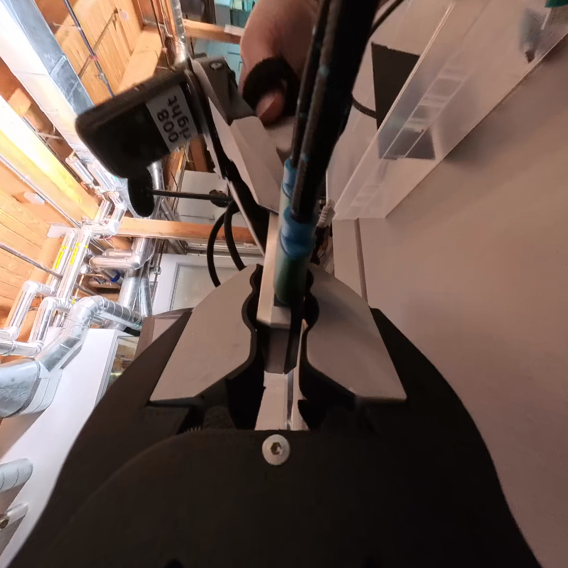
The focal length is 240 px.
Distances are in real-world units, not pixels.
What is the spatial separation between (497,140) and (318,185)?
0.277 metres

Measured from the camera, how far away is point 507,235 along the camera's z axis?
8.24 inches

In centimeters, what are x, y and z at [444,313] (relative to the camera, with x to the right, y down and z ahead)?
(18.4, 3.3, 27.4)

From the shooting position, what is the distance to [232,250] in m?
0.220

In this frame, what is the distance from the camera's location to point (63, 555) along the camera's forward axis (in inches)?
1.49

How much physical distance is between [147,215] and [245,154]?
2.266 meters

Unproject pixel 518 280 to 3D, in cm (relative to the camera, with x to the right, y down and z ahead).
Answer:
(19.5, -0.3, 19.8)

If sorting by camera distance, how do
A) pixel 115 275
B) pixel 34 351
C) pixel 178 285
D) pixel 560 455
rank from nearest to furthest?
pixel 560 455, pixel 34 351, pixel 115 275, pixel 178 285

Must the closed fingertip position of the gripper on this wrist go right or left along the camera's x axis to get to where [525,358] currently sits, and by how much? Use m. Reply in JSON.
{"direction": "right", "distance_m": 0.192}

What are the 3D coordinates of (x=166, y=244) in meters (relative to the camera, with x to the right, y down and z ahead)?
(-2.209, -0.742, 4.477)

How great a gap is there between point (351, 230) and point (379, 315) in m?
0.518

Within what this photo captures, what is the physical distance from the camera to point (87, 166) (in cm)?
238.0

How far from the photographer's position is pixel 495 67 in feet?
0.645

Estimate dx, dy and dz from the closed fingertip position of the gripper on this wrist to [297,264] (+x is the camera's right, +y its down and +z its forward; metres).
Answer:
(0.005, 0.003, -0.068)

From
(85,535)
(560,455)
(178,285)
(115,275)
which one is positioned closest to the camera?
(85,535)

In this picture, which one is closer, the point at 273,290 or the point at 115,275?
the point at 273,290

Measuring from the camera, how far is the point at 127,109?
16.1 centimetres

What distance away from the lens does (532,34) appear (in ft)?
0.581

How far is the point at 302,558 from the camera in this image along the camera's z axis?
0.123 ft

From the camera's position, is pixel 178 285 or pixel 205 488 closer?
pixel 205 488

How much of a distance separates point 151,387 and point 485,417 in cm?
28.2

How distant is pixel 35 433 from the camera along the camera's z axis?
85.29 inches

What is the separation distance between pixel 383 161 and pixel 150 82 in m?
0.246

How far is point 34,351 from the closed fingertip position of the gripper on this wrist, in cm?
295.9

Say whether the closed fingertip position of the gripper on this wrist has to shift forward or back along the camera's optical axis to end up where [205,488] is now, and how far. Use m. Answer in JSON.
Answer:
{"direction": "back", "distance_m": 0.099}

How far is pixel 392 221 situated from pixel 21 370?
9.711ft

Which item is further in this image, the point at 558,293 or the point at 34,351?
the point at 34,351
